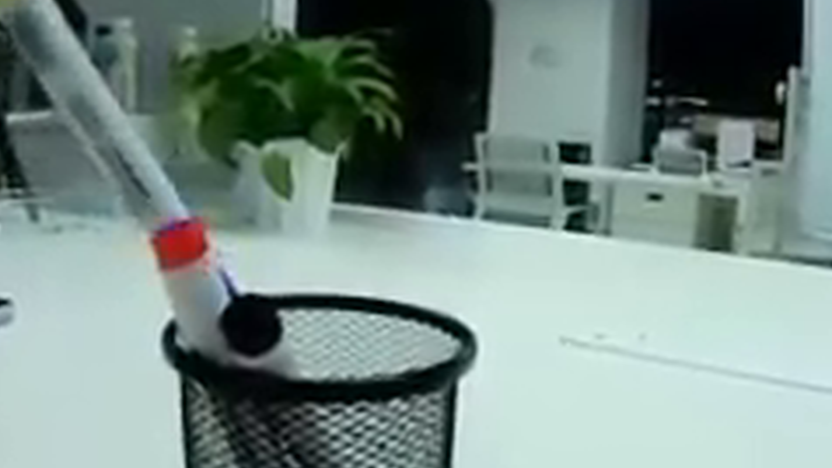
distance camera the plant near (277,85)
97.8 centimeters from the camera.
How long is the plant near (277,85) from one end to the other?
About 32.5 centimeters, I think.
